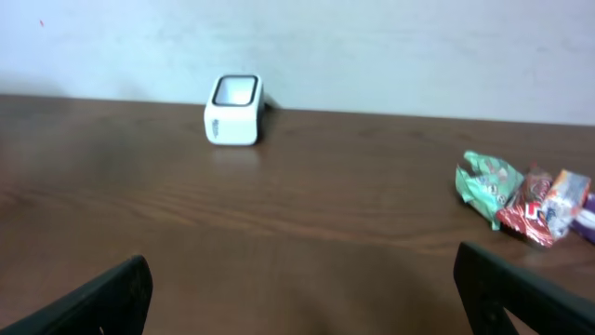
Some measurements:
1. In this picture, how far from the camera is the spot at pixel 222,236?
About 344 mm.
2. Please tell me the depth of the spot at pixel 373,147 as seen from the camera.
About 500 mm.
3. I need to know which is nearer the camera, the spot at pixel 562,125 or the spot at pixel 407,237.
The spot at pixel 407,237.
